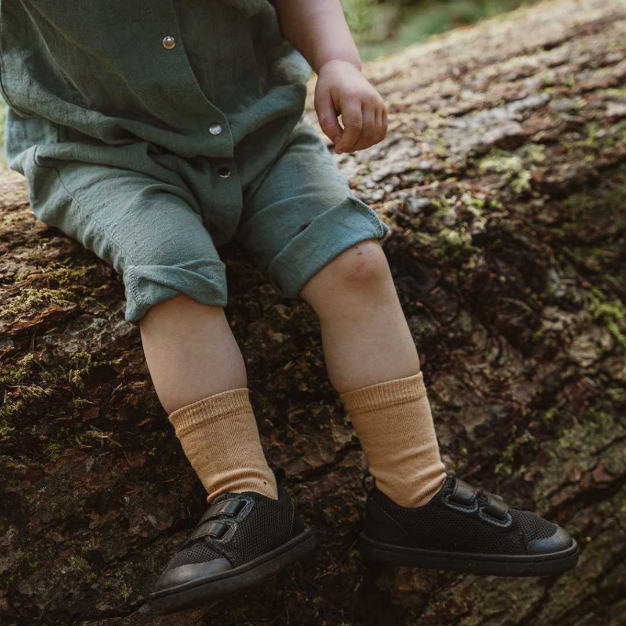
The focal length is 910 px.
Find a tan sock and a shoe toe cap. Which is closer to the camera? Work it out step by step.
Tan sock: at (398, 437), depth ≈ 63.0 cm
Shoe toe cap: at (190, 574), depth ≈ 56.0 cm
Depths: 56.0 < 63.0
Answer: shoe toe cap
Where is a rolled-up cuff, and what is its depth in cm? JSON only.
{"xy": [324, 243], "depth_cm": 62.3}
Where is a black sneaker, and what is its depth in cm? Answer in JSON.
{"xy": [464, 535], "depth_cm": 63.0}
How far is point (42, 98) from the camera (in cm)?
63.1
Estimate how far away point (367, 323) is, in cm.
62.7
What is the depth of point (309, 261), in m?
0.626
